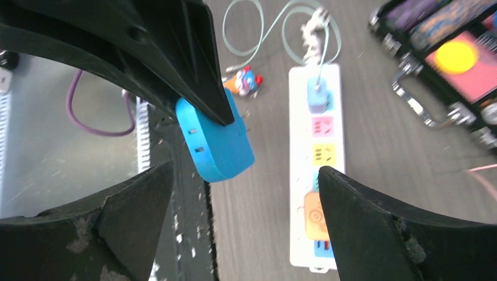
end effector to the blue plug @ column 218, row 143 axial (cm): 2.4
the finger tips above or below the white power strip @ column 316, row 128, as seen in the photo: below
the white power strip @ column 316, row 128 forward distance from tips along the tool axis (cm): 17.6
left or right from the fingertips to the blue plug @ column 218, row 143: left
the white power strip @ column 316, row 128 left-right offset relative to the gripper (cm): right: 10.3
